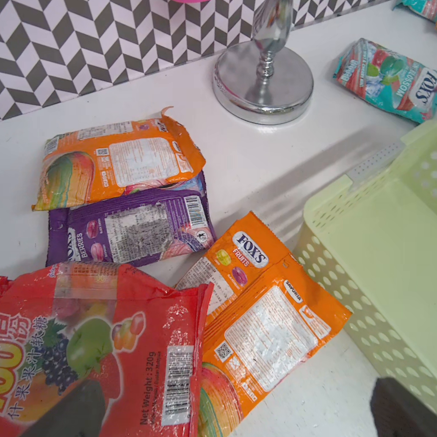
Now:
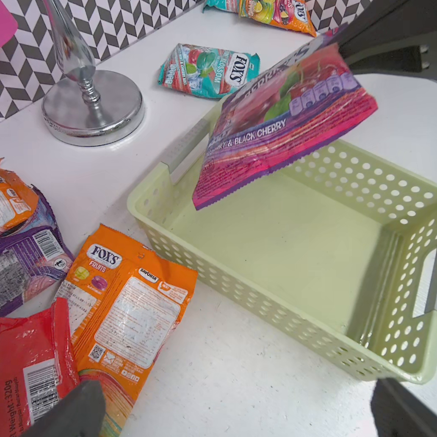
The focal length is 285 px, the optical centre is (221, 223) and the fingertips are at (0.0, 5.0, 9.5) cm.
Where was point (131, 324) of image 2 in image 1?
[263, 337]
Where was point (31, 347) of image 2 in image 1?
[178, 325]
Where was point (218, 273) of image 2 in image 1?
[376, 325]
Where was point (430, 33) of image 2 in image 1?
out of view
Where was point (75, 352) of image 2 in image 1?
[203, 341]
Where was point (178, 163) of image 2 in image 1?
[360, 181]
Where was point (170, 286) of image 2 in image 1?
[314, 315]
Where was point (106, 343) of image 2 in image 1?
[235, 346]
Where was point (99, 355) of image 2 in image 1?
[225, 355]
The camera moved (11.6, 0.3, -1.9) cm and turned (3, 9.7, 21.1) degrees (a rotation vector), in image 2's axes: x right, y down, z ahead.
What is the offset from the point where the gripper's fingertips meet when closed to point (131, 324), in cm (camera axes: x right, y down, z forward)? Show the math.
Match in image 1: (263, 337)
Lens distortion: small
Without the rotation = (263, 337) rotated by (-3, -9.7, -21.1) degrees = (257, 337)
Disparity in x = 257 - 131 = 126 px
Pixels from centre = 257 - 221 = 36 px
Depth = (focal length * move right - pixels from centre * move ahead) / disparity = (285 * 11.6 - 36 * (-1.9)) / 126 = (3306 - (-68.4)) / 126 = 3374.4 / 126 = 26.8 cm
Right of the camera: about -8.5 cm
Down from the camera: about 9.0 cm
Offset = (right, down, depth) - fingertips = (-8.5, 9.0, 26.8) - (0.0, 5.0, 9.5) = (-8.5, 4.0, 17.3) cm
Would the fingertips close on that exact spot? no
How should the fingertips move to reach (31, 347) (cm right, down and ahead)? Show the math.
Match in image 1: (178, 325)
Lens distortion: small
Without the rotation = (178, 325) rotated by (-3, -9.7, -21.1) degrees = (172, 363)
Disparity in x = 172 - 31 = 141 px
Pixels from centre = 172 - 221 = -49 px
Depth = (focal length * move right - pixels from centre * move ahead) / disparity = (285 * 11.6 - (-49) * (-1.9)) / 141 = (3306 - 93.1) / 141 = 3212.9 / 141 = 22.8 cm
Right of the camera: about -15.4 cm
Down from the camera: about 9.3 cm
Offset = (right, down, depth) - fingertips = (-15.4, 9.3, 22.8) - (0.0, 5.0, 9.5) = (-15.4, 4.3, 13.3) cm
Would the fingertips close on that exact spot? no
